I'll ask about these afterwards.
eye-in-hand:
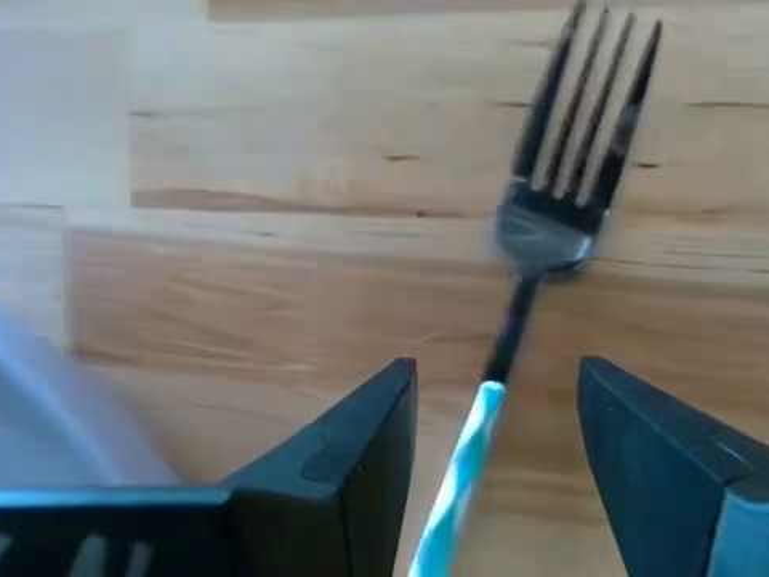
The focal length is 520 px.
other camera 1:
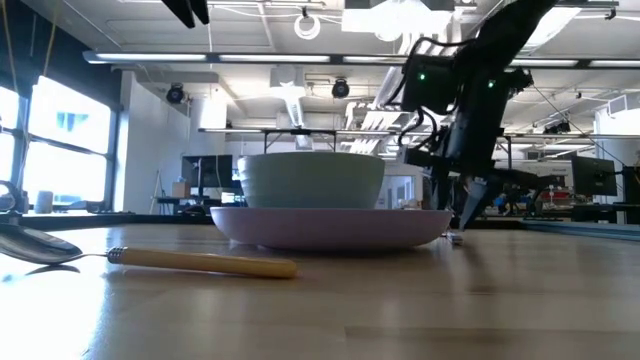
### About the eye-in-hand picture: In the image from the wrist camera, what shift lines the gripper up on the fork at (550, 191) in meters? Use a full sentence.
The end effector points straight at the fork at (550, 191) after shifting 0.013 m right and 0.035 m up.

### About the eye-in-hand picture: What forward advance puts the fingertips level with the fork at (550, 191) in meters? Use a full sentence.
Projected onto the approach axis, the distance from the fingertips to the fork at (550, 191) comes to 0.026 m.

